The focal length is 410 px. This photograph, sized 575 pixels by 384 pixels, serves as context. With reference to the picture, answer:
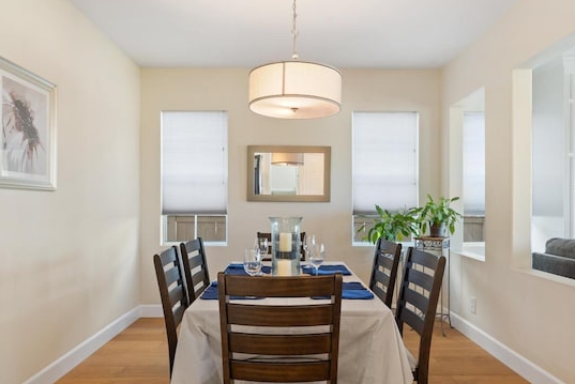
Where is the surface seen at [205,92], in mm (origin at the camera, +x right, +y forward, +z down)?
(-893, 4500, -1075)

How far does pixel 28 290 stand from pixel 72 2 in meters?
2.08

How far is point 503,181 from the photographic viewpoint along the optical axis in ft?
10.6

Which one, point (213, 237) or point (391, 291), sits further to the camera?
point (213, 237)

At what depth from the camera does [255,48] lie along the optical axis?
393cm

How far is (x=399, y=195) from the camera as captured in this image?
451 cm

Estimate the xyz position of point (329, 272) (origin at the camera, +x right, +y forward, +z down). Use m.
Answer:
(0.27, 2.68, 0.52)

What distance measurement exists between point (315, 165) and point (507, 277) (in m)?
2.13

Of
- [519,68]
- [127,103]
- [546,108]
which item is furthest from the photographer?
[546,108]

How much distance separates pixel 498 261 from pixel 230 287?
2.64 metres

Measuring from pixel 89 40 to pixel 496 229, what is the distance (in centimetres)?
363

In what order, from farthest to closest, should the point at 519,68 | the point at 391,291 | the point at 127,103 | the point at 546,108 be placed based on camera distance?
the point at 546,108
the point at 127,103
the point at 519,68
the point at 391,291

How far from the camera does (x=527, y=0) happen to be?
9.56 ft

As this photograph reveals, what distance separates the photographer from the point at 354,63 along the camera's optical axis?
4.33 metres

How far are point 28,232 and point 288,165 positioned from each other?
2.59 m

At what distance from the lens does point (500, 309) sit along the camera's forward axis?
3.24m

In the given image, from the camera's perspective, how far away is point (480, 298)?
3573 mm

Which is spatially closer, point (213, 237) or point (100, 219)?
point (100, 219)

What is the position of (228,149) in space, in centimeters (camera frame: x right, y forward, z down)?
(-64, 447, -46)

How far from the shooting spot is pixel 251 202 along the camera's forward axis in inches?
176

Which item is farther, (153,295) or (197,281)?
(153,295)

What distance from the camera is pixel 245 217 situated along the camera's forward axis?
446 centimetres

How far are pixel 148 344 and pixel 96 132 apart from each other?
73.6 inches
